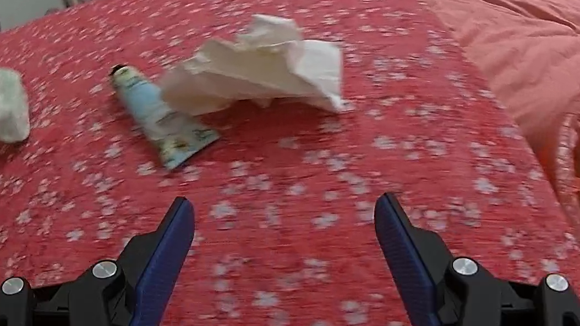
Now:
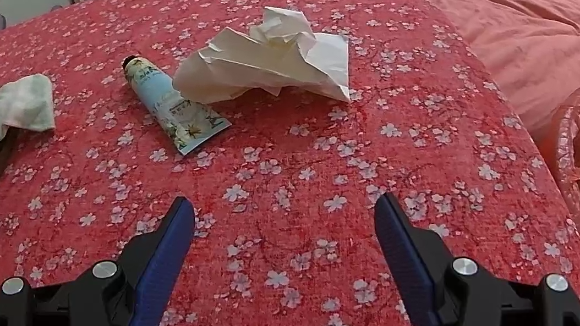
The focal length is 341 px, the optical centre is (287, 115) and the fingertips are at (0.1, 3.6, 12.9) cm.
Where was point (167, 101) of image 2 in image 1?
[154, 113]
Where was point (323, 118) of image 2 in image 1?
[314, 130]
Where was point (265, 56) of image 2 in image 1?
[253, 66]
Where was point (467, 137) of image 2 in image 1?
[463, 148]
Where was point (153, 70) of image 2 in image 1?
[141, 79]
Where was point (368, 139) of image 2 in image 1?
[361, 152]
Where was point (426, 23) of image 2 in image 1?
[421, 28]
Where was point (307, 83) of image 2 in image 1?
[295, 95]
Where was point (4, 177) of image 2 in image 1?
out of view
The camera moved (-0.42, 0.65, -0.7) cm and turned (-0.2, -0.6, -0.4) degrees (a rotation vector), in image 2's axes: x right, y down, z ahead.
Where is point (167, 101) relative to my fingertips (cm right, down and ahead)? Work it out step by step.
Same point in image 1: (154, 113)
Lens distortion: small
With the camera's turn undone = (154, 113) rotated by (0.2, 0.6, 0.4) degrees = (158, 111)
Disparity in y = 111 - 101 = 10 px
Pixels from centre = 111 - 115 = -4 px
Depth = (focal length · move down - pixels from centre · move ahead) / disparity = (341 · 0.65 - (-4) · (-0.7)) / 10 = (221.65 - 2.8) / 10 = 218.85 / 10 = 21.9 cm
Right of the camera ≈ -8.1 cm
Down from the camera ≈ -0.9 cm
Offset = (right, down, depth) - fingertips = (-8.1, -0.9, 21.9) - (0.1, 3.6, 12.9) = (-8.2, -4.5, 9.0) cm
Between the fingers? no
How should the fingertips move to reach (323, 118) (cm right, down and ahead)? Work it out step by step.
Same point in image 1: (314, 130)
Lens distortion: small
With the camera's turn undone = (314, 130) rotated by (0.2, 0.6, 0.4) degrees = (317, 129)
Disparity in y = 129 - 118 = 11 px
Pixels from centre = 129 - 115 = 14 px
Depth = (focal length · move down - pixels from centre · move ahead) / disparity = (341 · 0.65 - 14 · (-0.7)) / 11 = (221.65 - (-9.8)) / 11 = 231.45 / 11 = 21.0 cm
Right of the camera = (x - centre x) · depth / focal length = (323 - 287) · 21.0 / 341 = 2.2 cm
Down from the camera = (y - centre y) · depth / focal length = (118 - 115) · 21.0 / 341 = 0.2 cm
Offset = (right, down, depth) - fingertips = (2.2, 0.2, 21.0) - (0.1, 3.6, 12.9) = (2.1, -3.4, 8.1) cm
Between the fingers? no
